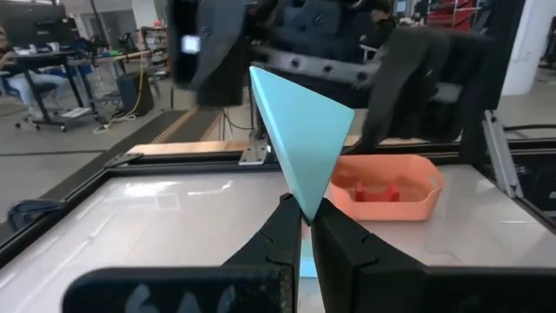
Q: How much further from the camera does the spot at [197, 247] appear to be than the spot at [217, 17]? A rough figure will do.
A: about 0.2 meters
Q: The spot at [69, 171] or the spot at [69, 50], farther from camera?
A: the spot at [69, 50]
Q: Checking: how far is the spot at [77, 40] from my camera right now? A rough figure will do.
A: about 3.5 meters
Q: Which is the more distant of the spot at [125, 127] and the spot at [43, 240]?
A: the spot at [125, 127]
